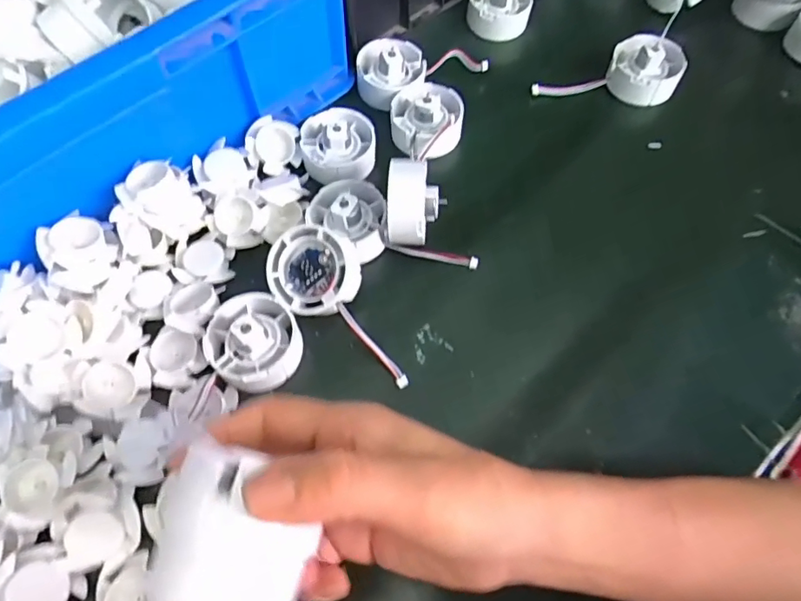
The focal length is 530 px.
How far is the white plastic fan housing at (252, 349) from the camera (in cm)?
31.6
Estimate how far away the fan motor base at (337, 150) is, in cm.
39.1
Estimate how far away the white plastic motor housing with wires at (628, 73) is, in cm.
43.1
